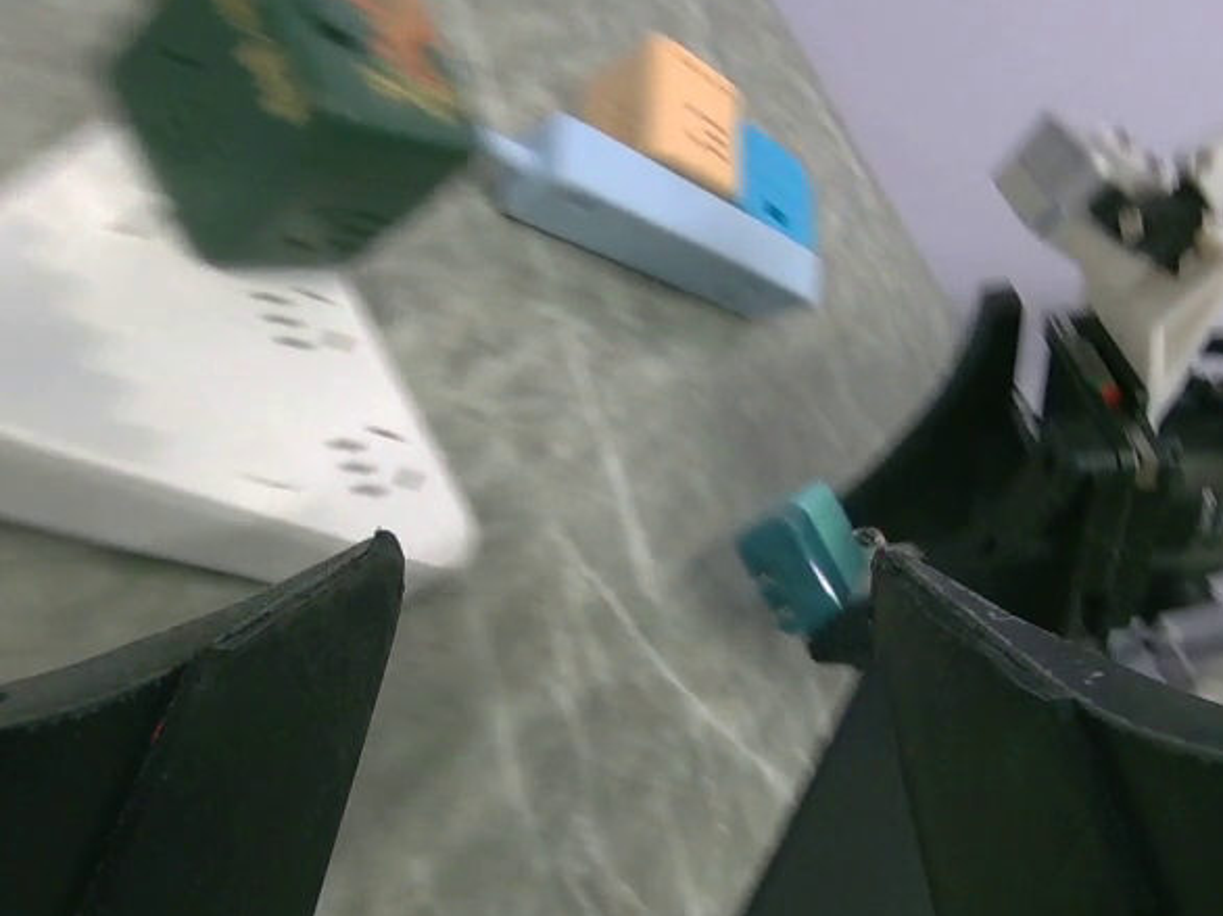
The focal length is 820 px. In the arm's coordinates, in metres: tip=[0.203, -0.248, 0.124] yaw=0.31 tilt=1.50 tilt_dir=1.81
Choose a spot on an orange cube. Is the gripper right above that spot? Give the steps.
Orange cube: pixel (660, 103)
Going straight down, the gripper lands at: (352, 697)
Offset right in the image ≈ 0.044 m
Offset up in the image ≈ 0.243 m
Image right, in the arm's axes = (cos(yaw), sin(yaw)) = (cos(0.31), sin(0.31)) = (0.952, 0.305)
Image up, in the arm's axes = (-sin(yaw), cos(yaw)) = (-0.305, 0.952)
Move = offset right · image right + offset up · image up = 0.044 · (0.952, 0.305) + 0.243 · (-0.305, 0.952) = (-0.032, 0.245) m
Goal = tip + move = (0.203, -0.248) + (-0.032, 0.245) = (0.171, -0.003) m
Distance to move = √((-0.032)² + 0.245²) = 0.247 m
Lined up (within 0.02 m)? 0.247 ≥ 0.02, so no
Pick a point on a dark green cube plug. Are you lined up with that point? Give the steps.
Dark green cube plug: pixel (289, 88)
Going straight down, the gripper lands at: (352, 697)
Offset right in the image ≈ -0.078 m
Offset up in the image ≈ 0.086 m
Image right, in the arm's axes = (cos(yaw), sin(yaw)) = (cos(0.31), sin(0.31)) = (0.952, 0.305)
Image up, in the arm's axes = (-sin(yaw), cos(yaw)) = (-0.305, 0.952)
Move = offset right · image right + offset up · image up = -0.078 · (0.952, 0.305) + 0.086 · (-0.305, 0.952) = (-0.100, 0.058) m
Goal = tip + move = (0.203, -0.248) + (-0.100, 0.058) = (0.103, -0.190) m
Distance to move = √((-0.100)² + 0.058²) = 0.116 m
Lined up (within 0.02 m)? 0.116 ≥ 0.02, so no
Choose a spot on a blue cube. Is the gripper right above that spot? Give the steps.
Blue cube: pixel (777, 197)
Going straight down, the gripper lands at: (352, 697)
Offset right in the image ≈ 0.136 m
Offset up in the image ≈ 0.275 m
Image right, in the arm's axes = (cos(yaw), sin(yaw)) = (cos(0.31), sin(0.31)) = (0.952, 0.305)
Image up, in the arm's axes = (-sin(yaw), cos(yaw)) = (-0.305, 0.952)
Move = offset right · image right + offset up · image up = 0.136 · (0.952, 0.305) + 0.275 · (-0.305, 0.952) = (0.046, 0.303) m
Goal = tip + move = (0.203, -0.248) + (0.046, 0.303) = (0.249, 0.055) m
Distance to move = √(0.046² + 0.303²) = 0.306 m
Lined up (within 0.02 m)? 0.306 ≥ 0.02, so no
